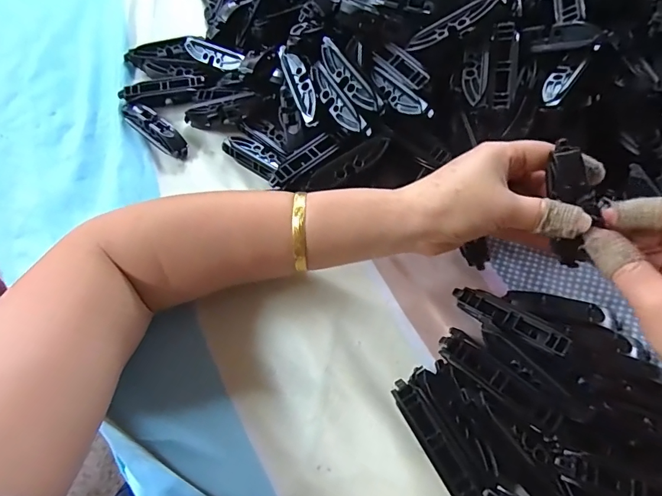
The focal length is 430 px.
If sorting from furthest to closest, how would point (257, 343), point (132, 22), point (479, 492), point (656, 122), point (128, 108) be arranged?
1. point (132, 22)
2. point (128, 108)
3. point (656, 122)
4. point (257, 343)
5. point (479, 492)

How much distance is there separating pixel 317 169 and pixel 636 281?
21.5 centimetres

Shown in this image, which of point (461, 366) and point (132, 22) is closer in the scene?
point (461, 366)

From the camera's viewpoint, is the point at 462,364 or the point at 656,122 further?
the point at 656,122

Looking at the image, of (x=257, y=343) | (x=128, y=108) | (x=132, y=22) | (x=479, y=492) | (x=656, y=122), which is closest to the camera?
(x=479, y=492)

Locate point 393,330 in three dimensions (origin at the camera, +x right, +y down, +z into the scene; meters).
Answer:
(0.045, 0.060, 0.318)

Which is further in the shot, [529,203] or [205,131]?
[205,131]

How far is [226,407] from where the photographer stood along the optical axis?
0.943ft

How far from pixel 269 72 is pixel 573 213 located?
274 millimetres

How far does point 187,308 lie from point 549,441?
243mm

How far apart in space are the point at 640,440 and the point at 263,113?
1.161ft

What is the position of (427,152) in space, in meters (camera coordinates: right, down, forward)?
(0.073, -0.074, 0.338)

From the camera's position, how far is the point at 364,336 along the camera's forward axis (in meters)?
0.32

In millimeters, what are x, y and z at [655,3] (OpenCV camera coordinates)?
(242, -183, 338)

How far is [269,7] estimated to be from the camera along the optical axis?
39.1 cm

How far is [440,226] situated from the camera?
26.3 centimetres

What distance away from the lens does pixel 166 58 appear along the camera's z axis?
420mm

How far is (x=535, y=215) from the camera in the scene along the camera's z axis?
0.27m

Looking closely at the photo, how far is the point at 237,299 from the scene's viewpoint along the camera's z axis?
1.000ft

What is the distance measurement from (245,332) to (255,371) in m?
0.03

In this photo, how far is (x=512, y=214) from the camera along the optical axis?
0.27 m

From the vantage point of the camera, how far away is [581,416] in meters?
0.26

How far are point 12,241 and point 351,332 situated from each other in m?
0.29
